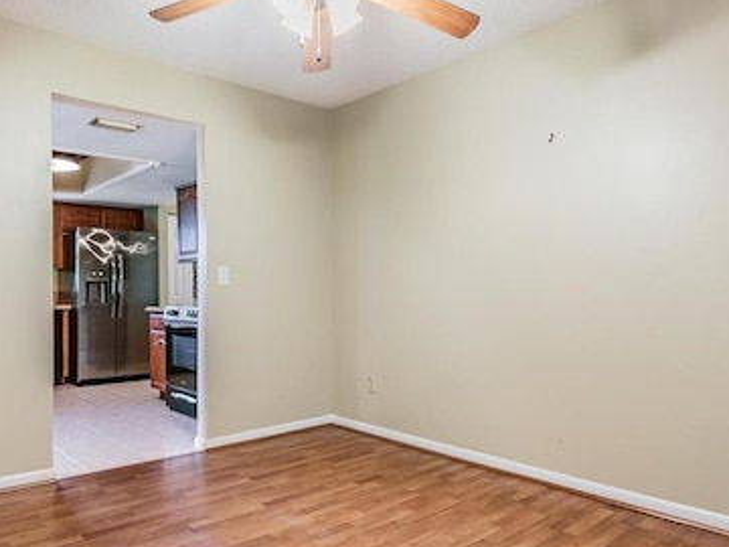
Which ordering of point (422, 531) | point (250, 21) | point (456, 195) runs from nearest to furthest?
point (422, 531) → point (250, 21) → point (456, 195)

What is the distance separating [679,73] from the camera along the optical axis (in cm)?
264

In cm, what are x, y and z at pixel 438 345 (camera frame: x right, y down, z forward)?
(48, 47, 370)

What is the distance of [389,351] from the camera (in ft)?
13.1

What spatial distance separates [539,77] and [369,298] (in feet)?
6.05

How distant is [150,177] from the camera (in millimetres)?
6199

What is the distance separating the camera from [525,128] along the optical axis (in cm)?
324

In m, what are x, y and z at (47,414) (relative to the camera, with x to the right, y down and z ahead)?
(-1.73, 0.77, 3.05)

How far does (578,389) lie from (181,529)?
2.05 metres

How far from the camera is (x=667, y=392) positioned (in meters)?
2.64

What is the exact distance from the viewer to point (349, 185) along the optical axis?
14.3ft

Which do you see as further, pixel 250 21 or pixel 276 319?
pixel 276 319

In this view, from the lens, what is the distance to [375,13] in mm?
2960

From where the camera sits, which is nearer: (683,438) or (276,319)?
(683,438)

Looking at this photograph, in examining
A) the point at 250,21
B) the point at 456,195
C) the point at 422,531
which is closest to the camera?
the point at 422,531

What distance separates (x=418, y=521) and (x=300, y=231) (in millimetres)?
2365

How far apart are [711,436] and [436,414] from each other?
5.22 feet

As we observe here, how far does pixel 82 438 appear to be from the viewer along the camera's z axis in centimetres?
397

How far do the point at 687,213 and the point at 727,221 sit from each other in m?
0.17

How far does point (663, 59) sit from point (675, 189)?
1.97ft

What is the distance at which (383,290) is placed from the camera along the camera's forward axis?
13.4 feet

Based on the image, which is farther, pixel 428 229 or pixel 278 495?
pixel 428 229

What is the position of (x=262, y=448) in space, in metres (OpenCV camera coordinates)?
(-0.68, 1.16, 3.70)
